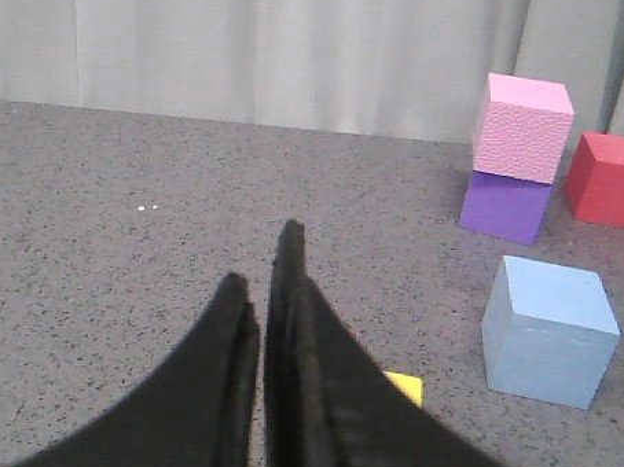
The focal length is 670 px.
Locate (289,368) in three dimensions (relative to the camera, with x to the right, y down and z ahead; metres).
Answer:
(-0.003, 0.019, 0.098)

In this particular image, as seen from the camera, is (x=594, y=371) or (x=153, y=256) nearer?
(x=594, y=371)

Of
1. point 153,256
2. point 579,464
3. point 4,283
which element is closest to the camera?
point 579,464

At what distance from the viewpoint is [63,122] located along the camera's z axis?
65.9cm

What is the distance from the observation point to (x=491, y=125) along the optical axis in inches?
20.36

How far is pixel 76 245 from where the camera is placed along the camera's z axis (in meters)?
0.498

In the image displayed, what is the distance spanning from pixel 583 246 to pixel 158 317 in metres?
0.354

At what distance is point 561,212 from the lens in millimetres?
622

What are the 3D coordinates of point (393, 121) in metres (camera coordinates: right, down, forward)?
(0.086, -0.118, 0.710)

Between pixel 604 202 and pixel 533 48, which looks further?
pixel 533 48

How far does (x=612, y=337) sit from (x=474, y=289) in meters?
0.126

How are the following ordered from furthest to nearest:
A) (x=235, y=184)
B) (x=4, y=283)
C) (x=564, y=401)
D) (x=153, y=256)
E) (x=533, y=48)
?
(x=533, y=48), (x=235, y=184), (x=153, y=256), (x=4, y=283), (x=564, y=401)

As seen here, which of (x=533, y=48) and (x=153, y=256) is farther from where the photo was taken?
(x=533, y=48)

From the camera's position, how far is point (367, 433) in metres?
0.073

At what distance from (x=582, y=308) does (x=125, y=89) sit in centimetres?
48.3

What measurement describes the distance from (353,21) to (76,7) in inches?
10.74

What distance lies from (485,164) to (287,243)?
43.2 centimetres

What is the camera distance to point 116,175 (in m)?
0.587

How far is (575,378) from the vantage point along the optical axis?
41.6cm

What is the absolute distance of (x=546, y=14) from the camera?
0.633m

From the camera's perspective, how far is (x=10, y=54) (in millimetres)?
663

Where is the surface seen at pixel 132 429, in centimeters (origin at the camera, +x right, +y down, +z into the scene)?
(-1.8, 2.0, 7.0)

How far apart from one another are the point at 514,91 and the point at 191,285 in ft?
0.947
